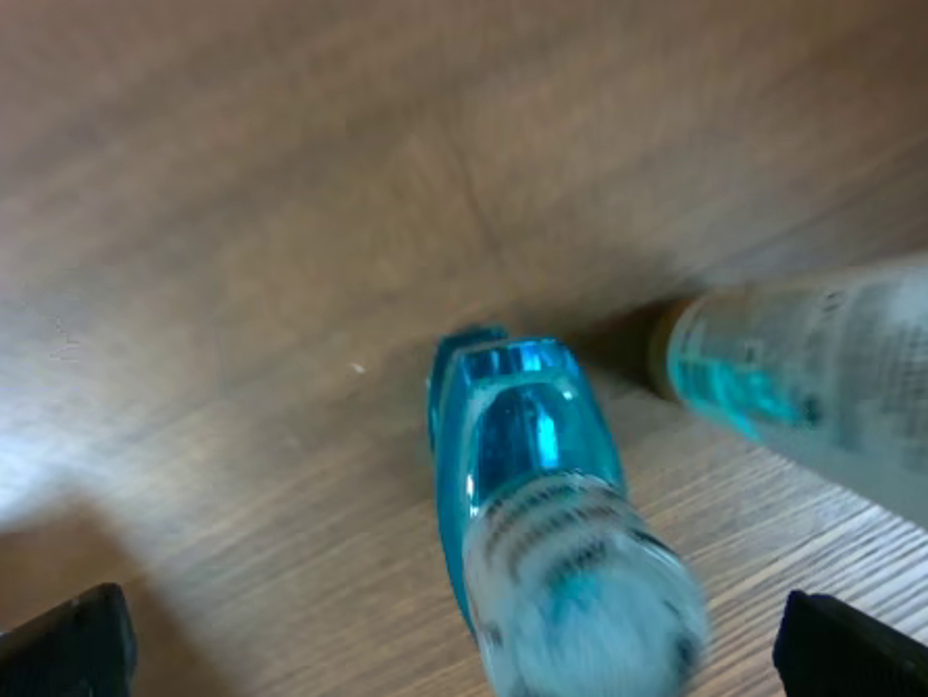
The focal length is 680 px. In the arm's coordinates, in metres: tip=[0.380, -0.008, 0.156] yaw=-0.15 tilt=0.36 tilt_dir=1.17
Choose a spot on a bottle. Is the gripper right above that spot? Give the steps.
Bottle: pixel (577, 594)
Spot straight below the gripper: (471, 620)
Offset right in the picture ≈ 0.013 m
Offset up in the picture ≈ 0.006 m
Picture right, in the arm's axes = (cos(yaw), sin(yaw)) = (cos(-0.15), sin(-0.15)) = (0.989, -0.149)
Picture up, in the arm's axes = (-sin(yaw), cos(yaw)) = (0.149, 0.989)
Move = offset right × picture right + offset up × picture up = 0.013 × (0.989, -0.149) + 0.006 × (0.149, 0.989) = (0.014, 0.004) m
Goal = tip + move = (0.380, -0.008) + (0.014, 0.004) = (0.394, -0.004) m
Length of the move = √(0.014² + 0.004²) = 0.015 m
Lined up (within 0.02 m)? 0.015 < 0.02, so yes
